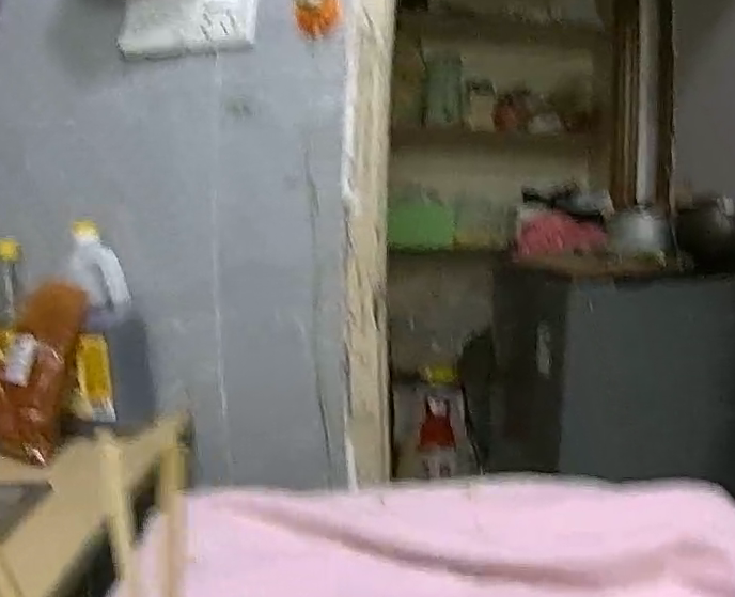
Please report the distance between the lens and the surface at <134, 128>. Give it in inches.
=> 30.9 in.
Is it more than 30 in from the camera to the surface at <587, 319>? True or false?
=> True.
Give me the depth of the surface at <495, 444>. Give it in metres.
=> 1.691 m.
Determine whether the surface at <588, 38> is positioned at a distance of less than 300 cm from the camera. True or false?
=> True.
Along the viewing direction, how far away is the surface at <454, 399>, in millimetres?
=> 1864 mm.
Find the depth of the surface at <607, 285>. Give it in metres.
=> 1.163 m.
